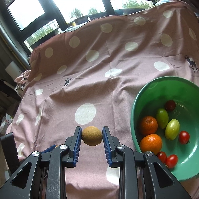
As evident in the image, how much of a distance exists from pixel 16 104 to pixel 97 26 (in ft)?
6.310

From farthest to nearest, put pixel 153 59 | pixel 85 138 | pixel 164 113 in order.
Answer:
1. pixel 153 59
2. pixel 164 113
3. pixel 85 138

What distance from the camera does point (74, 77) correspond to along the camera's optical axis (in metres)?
0.411

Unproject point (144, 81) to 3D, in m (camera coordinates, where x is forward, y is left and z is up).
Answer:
(0.257, -0.136, 0.056)

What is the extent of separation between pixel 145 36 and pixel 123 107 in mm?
417

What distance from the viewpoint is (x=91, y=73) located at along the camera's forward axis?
36.9 centimetres

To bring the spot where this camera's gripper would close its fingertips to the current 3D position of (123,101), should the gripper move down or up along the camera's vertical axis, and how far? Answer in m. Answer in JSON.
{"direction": "up", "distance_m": 0.040}

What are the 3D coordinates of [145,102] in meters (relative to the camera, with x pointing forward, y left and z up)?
(0.194, -0.102, -0.006)

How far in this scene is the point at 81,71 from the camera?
0.420m

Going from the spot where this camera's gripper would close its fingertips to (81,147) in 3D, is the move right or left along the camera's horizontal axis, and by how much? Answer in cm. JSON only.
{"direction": "left", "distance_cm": 3.6}

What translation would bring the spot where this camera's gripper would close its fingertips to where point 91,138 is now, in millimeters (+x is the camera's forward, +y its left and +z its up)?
(-19, 1, -3)

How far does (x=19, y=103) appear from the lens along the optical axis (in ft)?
4.170

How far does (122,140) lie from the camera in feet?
0.569

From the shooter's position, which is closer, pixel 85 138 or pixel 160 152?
pixel 85 138

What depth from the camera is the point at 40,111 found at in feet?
0.951

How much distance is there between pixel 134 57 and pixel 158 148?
36.3cm

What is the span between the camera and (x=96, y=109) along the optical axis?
26.8 centimetres

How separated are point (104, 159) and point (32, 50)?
157.1 cm

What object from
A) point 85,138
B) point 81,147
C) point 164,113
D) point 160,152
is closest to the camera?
point 85,138

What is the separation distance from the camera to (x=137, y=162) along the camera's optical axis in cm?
6.3

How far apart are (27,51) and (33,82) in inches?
37.55

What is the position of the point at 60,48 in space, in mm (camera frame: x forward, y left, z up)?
(485, 233, 318)

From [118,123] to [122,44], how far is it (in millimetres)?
392

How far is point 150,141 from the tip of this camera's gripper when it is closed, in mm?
105

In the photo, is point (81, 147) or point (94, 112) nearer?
point (81, 147)

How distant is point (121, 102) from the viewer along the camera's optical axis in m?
0.226

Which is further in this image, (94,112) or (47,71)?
(47,71)
